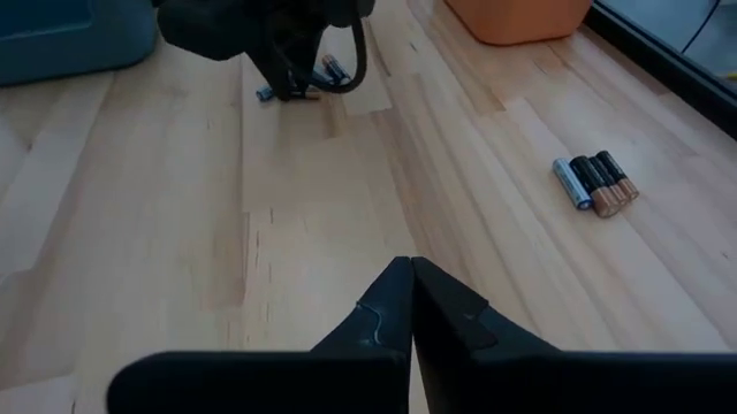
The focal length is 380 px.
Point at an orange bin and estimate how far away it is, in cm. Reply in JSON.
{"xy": [504, 22], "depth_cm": 37.1}
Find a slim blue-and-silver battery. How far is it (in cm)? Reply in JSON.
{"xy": [582, 200], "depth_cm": 25.1}
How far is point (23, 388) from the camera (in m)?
0.198
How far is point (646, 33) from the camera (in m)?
0.364
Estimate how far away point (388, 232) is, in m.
0.251
